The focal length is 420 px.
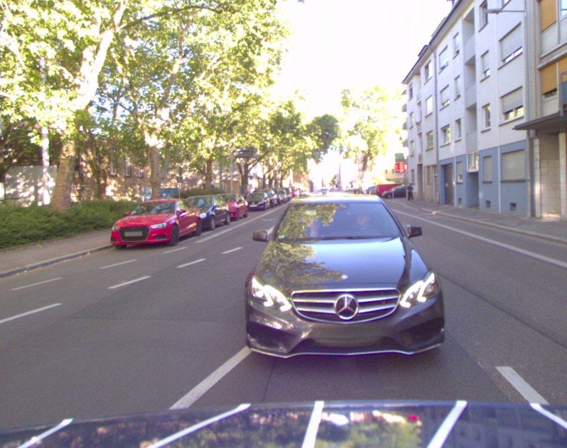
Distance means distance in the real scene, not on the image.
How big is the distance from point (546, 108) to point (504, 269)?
10.9 m

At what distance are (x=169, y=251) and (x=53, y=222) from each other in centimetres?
444

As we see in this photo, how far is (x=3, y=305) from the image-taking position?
292 inches

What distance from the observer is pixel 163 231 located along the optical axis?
12536 millimetres

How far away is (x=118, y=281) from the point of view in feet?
28.8

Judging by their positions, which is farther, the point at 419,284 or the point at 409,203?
the point at 409,203

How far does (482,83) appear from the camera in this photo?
70.4 ft

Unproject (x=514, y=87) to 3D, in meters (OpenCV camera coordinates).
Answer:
(10.53, -6.15, 17.70)

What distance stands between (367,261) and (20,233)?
1213 cm

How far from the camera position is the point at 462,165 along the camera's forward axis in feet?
85.8

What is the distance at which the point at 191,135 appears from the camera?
3087 centimetres

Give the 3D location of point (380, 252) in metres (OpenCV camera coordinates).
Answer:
(1.12, 0.31, 4.68)

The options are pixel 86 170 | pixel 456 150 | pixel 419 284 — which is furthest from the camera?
pixel 86 170

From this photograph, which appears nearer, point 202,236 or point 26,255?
point 26,255

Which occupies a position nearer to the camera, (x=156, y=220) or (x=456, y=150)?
(x=156, y=220)

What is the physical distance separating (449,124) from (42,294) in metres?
27.0

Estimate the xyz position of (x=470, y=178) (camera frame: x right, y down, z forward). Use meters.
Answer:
(11.75, -2.85, 24.91)

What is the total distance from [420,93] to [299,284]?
123 feet

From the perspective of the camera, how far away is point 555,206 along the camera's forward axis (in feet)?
52.2

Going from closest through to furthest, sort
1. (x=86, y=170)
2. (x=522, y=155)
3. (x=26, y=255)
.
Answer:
(x=26, y=255) < (x=522, y=155) < (x=86, y=170)

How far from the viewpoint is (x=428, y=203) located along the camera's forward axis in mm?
33072

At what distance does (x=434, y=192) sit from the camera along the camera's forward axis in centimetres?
3346

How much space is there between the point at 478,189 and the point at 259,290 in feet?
80.9
